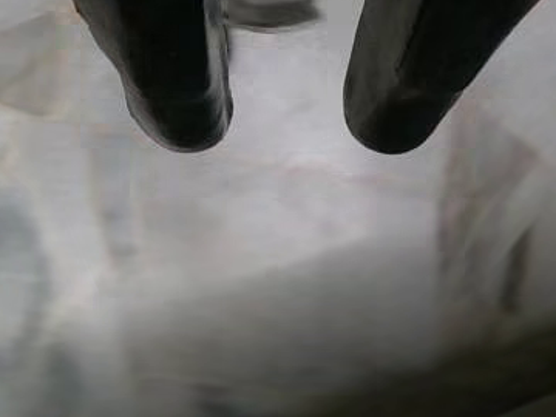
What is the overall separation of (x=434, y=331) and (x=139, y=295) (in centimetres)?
34.9

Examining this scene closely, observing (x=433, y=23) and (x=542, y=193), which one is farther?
(x=542, y=193)

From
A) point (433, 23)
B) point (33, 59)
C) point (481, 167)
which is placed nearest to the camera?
point (433, 23)

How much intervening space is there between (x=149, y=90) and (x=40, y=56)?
55.6cm

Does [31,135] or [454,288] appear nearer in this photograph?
[31,135]

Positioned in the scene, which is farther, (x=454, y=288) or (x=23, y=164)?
(x=454, y=288)

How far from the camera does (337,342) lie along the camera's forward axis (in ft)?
2.320

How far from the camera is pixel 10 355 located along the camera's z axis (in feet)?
2.001

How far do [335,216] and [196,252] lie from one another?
0.499ft

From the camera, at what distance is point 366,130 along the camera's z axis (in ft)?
0.300

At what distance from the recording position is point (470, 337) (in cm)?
74.7

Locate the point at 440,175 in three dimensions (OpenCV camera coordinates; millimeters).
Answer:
(182, -38, 681)

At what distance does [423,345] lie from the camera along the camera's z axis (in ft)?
2.419

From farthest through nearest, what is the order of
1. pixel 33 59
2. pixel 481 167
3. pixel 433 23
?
pixel 481 167 > pixel 33 59 > pixel 433 23

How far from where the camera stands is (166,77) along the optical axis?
0.072 m

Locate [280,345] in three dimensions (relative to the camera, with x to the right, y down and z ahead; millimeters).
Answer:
(3, 150, 686)

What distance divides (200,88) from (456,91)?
0.032 meters

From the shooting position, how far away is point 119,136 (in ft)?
1.947

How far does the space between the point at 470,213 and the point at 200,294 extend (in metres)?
0.320

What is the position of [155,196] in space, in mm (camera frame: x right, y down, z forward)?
(-122, -12, 609)

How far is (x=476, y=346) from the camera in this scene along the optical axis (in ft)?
2.466

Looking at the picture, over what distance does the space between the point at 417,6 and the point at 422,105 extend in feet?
0.058

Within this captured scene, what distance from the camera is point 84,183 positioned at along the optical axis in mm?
595
